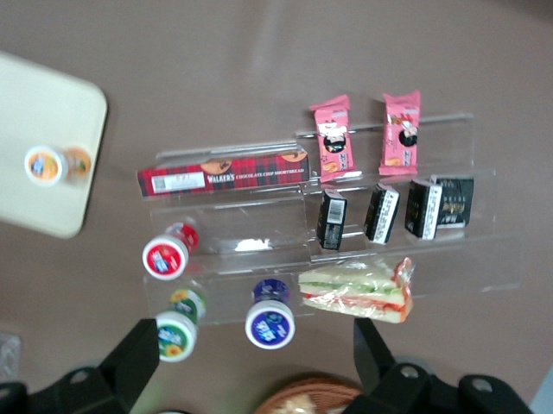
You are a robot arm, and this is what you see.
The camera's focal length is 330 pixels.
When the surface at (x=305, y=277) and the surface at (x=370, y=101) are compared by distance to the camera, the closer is the surface at (x=305, y=277).
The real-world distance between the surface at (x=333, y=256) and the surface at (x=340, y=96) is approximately 23.9cm.
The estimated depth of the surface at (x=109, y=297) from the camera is 61.3cm.
